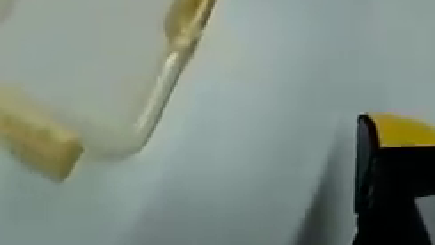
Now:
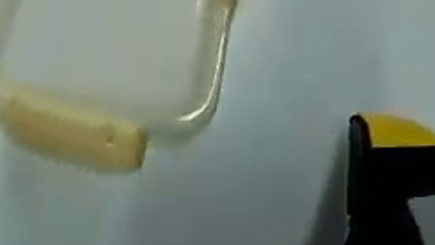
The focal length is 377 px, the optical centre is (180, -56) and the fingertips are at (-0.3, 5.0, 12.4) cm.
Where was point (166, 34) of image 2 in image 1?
[122, 65]
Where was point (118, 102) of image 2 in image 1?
[69, 114]
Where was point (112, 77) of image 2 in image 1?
[68, 91]
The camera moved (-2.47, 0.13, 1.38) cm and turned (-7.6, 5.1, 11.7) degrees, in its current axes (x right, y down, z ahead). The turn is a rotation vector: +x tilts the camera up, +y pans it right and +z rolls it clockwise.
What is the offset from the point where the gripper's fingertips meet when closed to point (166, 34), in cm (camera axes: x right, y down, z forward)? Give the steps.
Match in image 1: (122, 65)
Lens distortion: small
With the camera's turn undone = (122, 65) rotated by (7.6, -5.1, -11.7) degrees = (110, 26)
Parallax in x = 110 - 166 = -56 px
Pixels from centre = 110 - 180 = -70 px
Depth = (focal length * move right - pixels from centre * move ahead) / parallax = (377 * (-2.47) - (-70) * 1.38) / (-56) = (-931.19 - (-96.6)) / (-56) = -834.59 / (-56) = 14.9 cm
Right of the camera = (x - centre x) * depth / focal length = (166 - 180) * 14.9 / 377 = -0.6 cm
Down from the camera = (y - centre y) * depth / focal length = (34 - (-56)) * 14.9 / 377 = 3.6 cm
From the fingertips = (right, down, depth) - fingertips = (-0.6, 3.6, 14.9) - (-0.3, 5.0, 12.4) = (-0.3, -1.4, 2.5) cm
Would the fingertips close on that exact spot? no
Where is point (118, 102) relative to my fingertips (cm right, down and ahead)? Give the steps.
Match in image 1: (69, 114)
Lens distortion: too large to triangulate
Estimated depth ≈ 13.9 cm
Right of the camera ≈ -2.5 cm
Down from the camera ≈ 6.2 cm
From the fingertips = (right, down, depth) - fingertips = (-2.5, 6.2, 13.9) - (-0.3, 5.0, 12.4) = (-2.2, 1.2, 1.5) cm
Would the fingertips close on that exact spot? maybe
